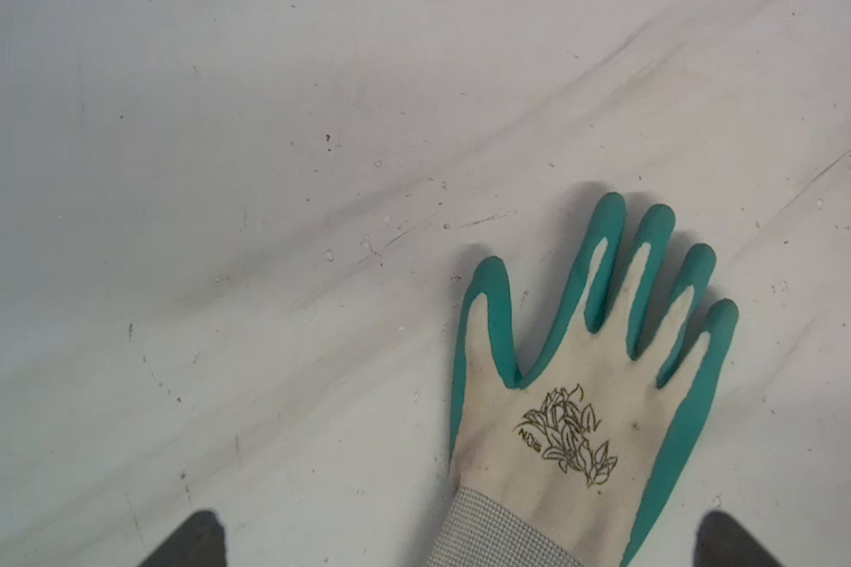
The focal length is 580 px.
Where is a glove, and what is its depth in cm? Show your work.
Pixel: (576, 437)
Opposite edges: (451, 431), (668, 499)
Span in the image = √((668 − 451)² + (499 − 431)²) = 227 px
Physical span ≈ 10.1 cm
Distance from the camera = focal length × physical span / span in the image = 580 × 10.1 / 227 = 25.8 cm
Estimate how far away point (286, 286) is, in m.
0.284
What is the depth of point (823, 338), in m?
0.301
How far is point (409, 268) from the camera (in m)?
0.293
